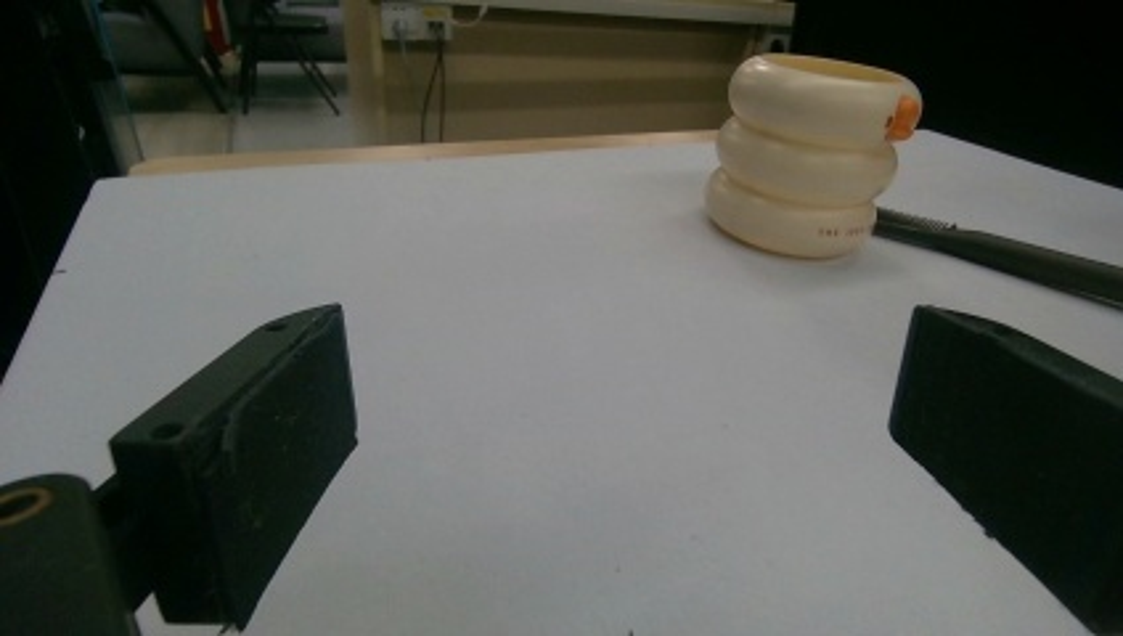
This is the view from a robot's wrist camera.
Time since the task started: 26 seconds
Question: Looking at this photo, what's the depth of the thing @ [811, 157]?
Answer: 0.293m

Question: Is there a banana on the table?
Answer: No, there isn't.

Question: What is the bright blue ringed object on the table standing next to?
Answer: It's cream, not blue; it's by a dark, slender object.

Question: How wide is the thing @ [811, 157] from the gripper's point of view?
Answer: 0.093m

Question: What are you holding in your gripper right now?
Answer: Your gripper is open and isn't holding anything.

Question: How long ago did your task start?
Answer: 26 seconds ago

